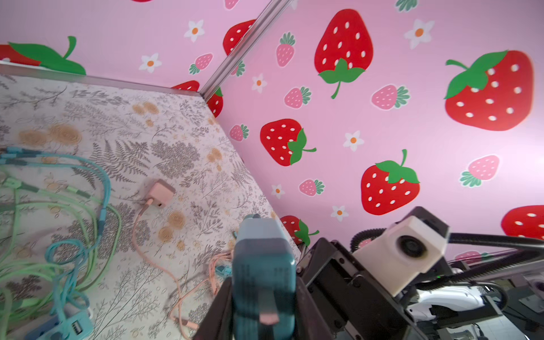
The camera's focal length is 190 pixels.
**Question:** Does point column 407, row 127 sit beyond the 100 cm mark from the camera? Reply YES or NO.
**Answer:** NO

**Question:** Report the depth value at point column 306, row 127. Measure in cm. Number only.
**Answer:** 67.2

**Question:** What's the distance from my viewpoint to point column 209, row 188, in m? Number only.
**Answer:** 0.530

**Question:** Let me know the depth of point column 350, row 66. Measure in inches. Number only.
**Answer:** 22.6

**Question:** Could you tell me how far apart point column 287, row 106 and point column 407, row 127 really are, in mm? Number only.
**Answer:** 372

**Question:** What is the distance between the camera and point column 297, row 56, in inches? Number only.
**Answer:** 24.6

